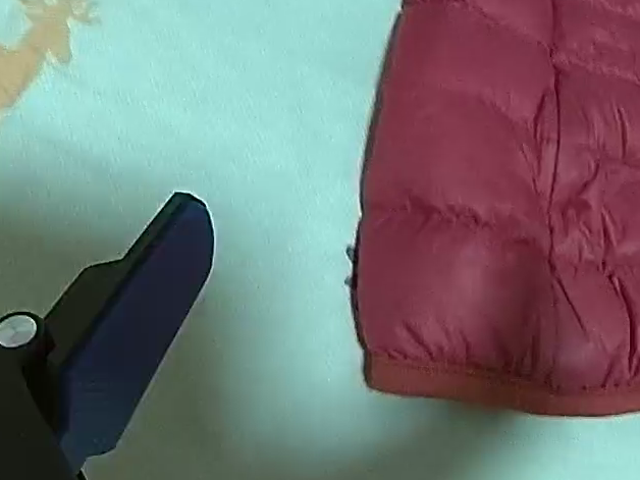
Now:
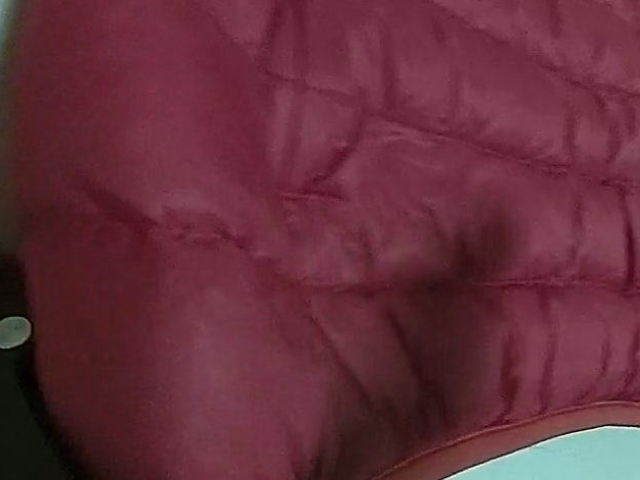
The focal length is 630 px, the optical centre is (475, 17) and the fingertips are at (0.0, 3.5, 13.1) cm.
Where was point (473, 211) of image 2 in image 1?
out of view
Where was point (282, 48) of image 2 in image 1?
[547, 121]
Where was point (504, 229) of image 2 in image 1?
out of view
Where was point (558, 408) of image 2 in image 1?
out of view
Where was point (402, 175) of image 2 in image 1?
[634, 199]
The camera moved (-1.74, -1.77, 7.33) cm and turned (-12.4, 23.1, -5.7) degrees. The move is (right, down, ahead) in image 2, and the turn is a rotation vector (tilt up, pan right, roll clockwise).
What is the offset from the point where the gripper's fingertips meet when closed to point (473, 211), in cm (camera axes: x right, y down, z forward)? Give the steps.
In image 1: out of view, so can't triangulate
Estimated depth: about 13.5 cm
Right of the camera: about -0.1 cm
Down from the camera: about 4.3 cm
From the fingertips = (right, down, depth) - fingertips = (-0.1, 4.3, 13.5) - (0.0, 3.5, 13.1) = (-0.1, 0.8, 0.4) cm
If I closed now, would that point be between the fingertips? yes
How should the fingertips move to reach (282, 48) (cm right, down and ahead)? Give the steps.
In image 1: (547, 121)
Lens distortion: small
Without the rotation = (547, 121) rotated by (12.4, -23.1, 5.7) degrees = (283, -23)
Shift in y = -23 - 48 = -71 px
Pixels from centre = -23 - 17 = -40 px
Depth = (focal length * move down - pixels from centre * move ahead) / shift = (630 * (-1.77) - (-40) * 7.33) / (-71) = (-1115.1 - (-293.2)) / (-71) = -821.9 / (-71) = 11.6 cm
Right of the camera = (x - centre x) * depth / focal length = (282 - 475) * 11.6 / 630 = -3.6 cm
Down from the camera = (y - centre y) * depth / focal length = (48 - 17) * 11.6 / 630 = 0.6 cm
From the fingertips = (right, down, depth) - fingertips = (-3.6, 0.6, 11.6) - (0.0, 3.5, 13.1) = (-3.6, -2.9, -1.5) cm
If I closed now, would that point be between the fingertips? no
